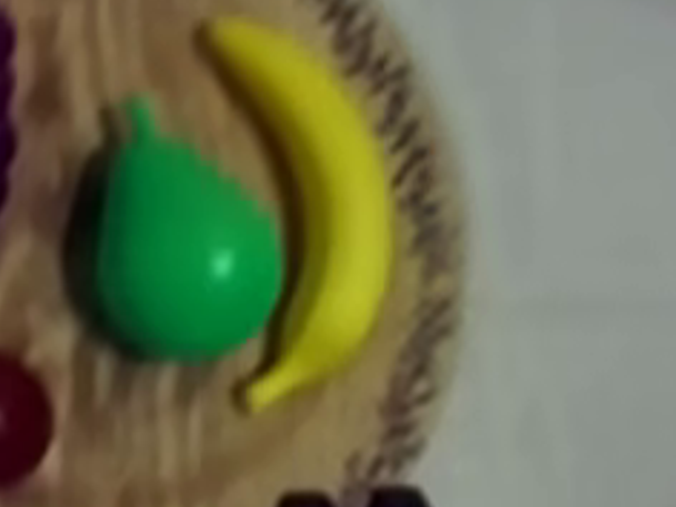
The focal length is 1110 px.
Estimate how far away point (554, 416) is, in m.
0.533
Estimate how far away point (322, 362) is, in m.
0.437
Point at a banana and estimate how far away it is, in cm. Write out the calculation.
Pixel: (293, 93)
Opposite edges: (289, 39), (324, 375)
Size in pixels = sqrt((324 - 289)^2 + (375 - 39)^2) = 338 px
True size: about 13.6 cm
Depth = focal length * true size / size in pixels = 1110 * 13.6 / 338 = 44.7 cm
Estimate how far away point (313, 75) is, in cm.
43.9
